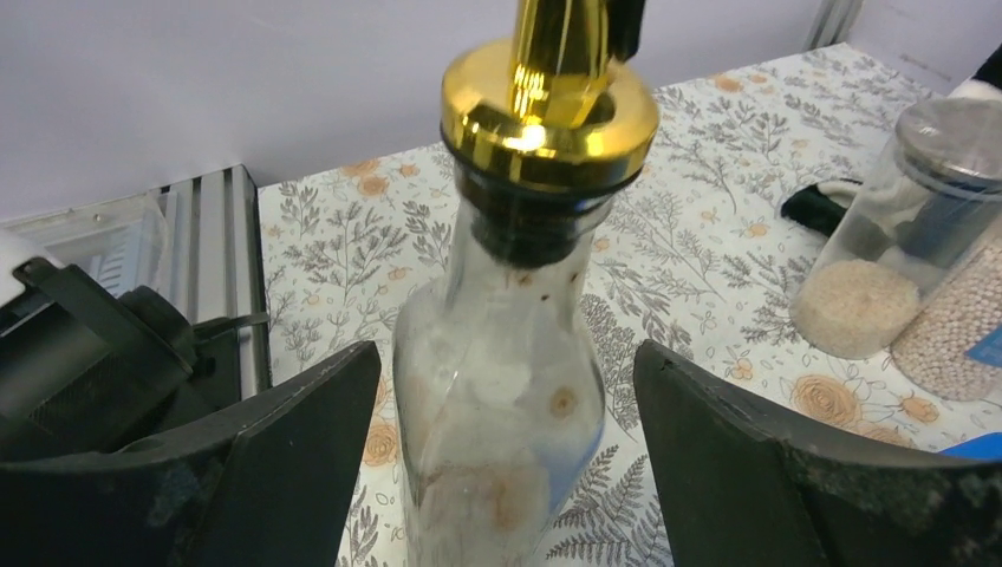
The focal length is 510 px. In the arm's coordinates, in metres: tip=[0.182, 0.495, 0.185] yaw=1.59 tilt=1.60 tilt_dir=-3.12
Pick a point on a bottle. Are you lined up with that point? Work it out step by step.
Bottle: at (503, 354)
Where the gripper would land if it went straight down: (503, 352)
Gap right in the image ≈ 0.003 m
Gap up in the image ≈ -0.022 m
Image right, in the arm's axes = (cos(yaw), sin(yaw)) = (cos(1.59), sin(1.59)) = (-0.019, 1.000)
Image up, in the arm's axes = (-sin(yaw), cos(yaw)) = (-1.000, -0.019)
Move = gap right · image right + gap up · image up = 0.003 · (-0.019, 1.000) + (-0.022) · (-1.000, -0.019) = (0.022, 0.003) m
New position = tip + move = (0.182, 0.495) + (0.022, 0.003) = (0.204, 0.498) m
Length of the move = √(0.022² + 0.003²) = 0.022 m
Lined up (within 0.02 m)? 0.022 ≥ 0.02, so no
